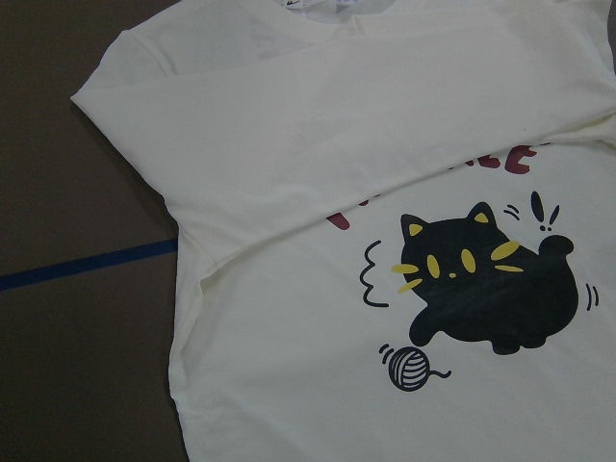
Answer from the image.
Of the spot at pixel (398, 79) and the spot at pixel (26, 167), the shallower in depth is the spot at pixel (26, 167).
The distance between the camera and the spot at pixel (304, 378) comes out to 31.2 cm.
The distance between the camera and the spot at pixel (194, 193) comes out to 33.9 cm.
